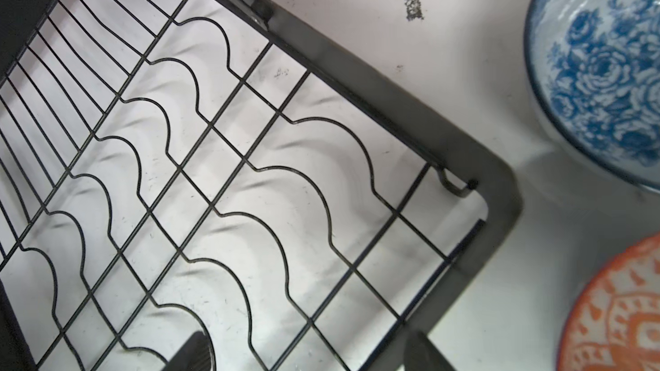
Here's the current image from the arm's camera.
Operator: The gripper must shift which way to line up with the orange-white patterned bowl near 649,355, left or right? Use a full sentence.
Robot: To center on the orange-white patterned bowl near 649,355, the arm must translate right.
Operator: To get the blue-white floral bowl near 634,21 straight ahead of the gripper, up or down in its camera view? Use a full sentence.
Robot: Pointing the TCP at the blue-white floral bowl near 634,21 means moving it in the image up.
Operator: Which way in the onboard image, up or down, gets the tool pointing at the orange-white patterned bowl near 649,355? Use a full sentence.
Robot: In this camera frame, the fingers aim at the orange-white patterned bowl near 649,355 once they move down.
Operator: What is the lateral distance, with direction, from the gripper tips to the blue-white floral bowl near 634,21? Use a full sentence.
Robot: I need to move sideways to line up with the blue-white floral bowl near 634,21, and the move is 16.0 cm right.
